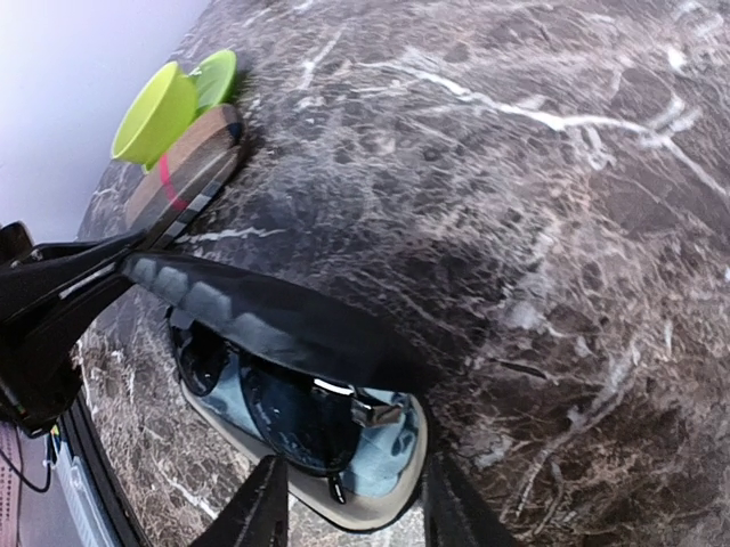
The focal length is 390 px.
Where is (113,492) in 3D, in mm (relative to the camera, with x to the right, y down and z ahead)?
(-205, 186, 253)

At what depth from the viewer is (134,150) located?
307mm

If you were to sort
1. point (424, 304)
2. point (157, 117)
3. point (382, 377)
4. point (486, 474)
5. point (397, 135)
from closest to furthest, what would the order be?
point (382, 377), point (486, 474), point (424, 304), point (397, 135), point (157, 117)

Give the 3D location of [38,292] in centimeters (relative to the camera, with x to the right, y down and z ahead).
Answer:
(-12.8, 0.7, 12.2)

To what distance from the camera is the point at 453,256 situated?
0.153 metres

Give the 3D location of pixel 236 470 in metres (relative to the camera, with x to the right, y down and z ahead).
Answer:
(-0.062, 0.103, 0.183)

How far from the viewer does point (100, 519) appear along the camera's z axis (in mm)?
251

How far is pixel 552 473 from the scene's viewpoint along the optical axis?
106 millimetres

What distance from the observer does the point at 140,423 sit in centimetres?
25.1

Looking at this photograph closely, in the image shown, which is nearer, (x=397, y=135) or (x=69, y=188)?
(x=397, y=135)

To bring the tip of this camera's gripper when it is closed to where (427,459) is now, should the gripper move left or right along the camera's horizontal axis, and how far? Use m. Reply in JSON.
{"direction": "right", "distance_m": 0.025}

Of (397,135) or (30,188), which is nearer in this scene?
(397,135)

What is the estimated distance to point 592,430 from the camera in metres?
0.103

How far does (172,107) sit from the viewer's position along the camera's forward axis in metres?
0.303

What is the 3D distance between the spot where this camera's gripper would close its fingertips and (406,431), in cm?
3.9

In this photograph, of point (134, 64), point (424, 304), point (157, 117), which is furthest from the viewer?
point (134, 64)

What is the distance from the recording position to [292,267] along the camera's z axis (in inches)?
8.04

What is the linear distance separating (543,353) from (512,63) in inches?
5.47

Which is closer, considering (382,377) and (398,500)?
(382,377)

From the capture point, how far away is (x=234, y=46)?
383mm

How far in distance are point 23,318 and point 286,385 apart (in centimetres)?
11.8

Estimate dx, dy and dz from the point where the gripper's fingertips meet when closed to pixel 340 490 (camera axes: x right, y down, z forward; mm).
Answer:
(-6, 29, 38)

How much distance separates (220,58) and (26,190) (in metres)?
0.466

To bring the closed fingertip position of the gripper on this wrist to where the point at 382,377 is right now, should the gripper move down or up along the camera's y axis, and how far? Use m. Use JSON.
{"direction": "up", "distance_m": 0.029}

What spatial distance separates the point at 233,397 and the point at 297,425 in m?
0.035

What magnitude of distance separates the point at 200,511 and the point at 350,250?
17.5cm

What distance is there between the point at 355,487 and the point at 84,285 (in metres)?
0.139
